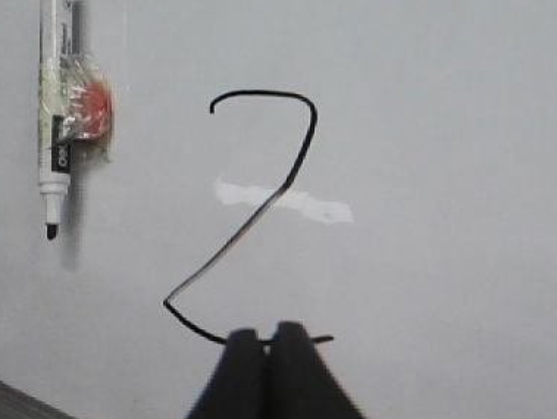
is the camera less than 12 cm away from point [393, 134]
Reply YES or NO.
NO.
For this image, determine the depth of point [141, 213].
That's 33.5 cm.
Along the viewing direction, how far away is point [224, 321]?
The camera is 30.2 cm from point [224, 321].
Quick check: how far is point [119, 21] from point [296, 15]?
About 10.6 cm.
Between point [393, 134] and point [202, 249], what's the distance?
~9.9 cm
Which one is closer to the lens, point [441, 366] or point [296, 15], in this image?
Point [441, 366], I think.
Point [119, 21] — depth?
Approximately 35.9 cm.
